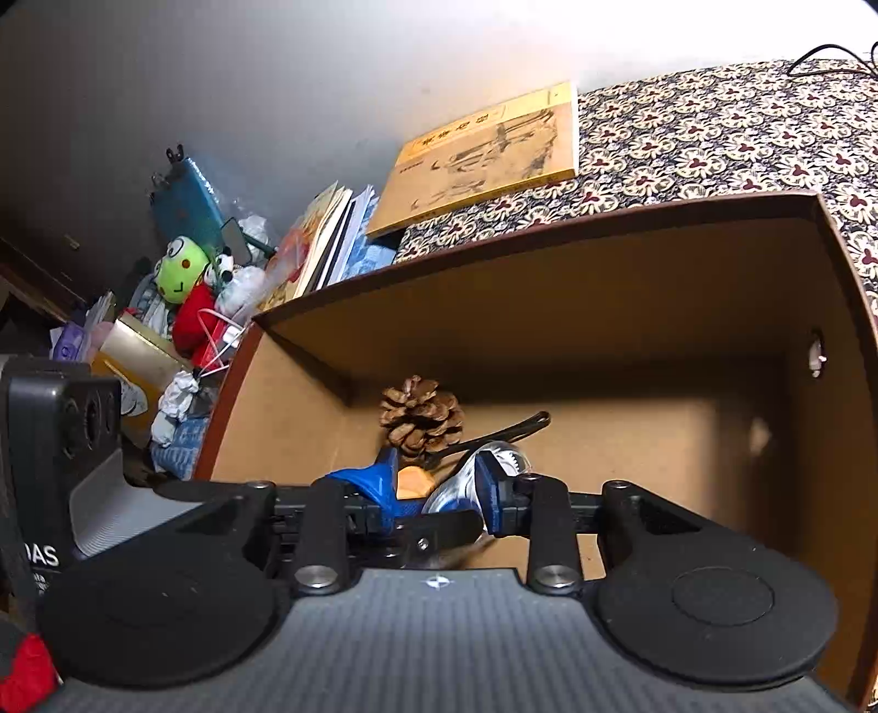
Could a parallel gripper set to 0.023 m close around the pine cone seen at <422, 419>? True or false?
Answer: false
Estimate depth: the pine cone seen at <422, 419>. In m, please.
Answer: 0.236
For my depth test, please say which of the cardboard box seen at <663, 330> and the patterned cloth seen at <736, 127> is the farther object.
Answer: patterned cloth
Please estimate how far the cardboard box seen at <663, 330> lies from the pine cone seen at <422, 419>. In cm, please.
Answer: 14.0
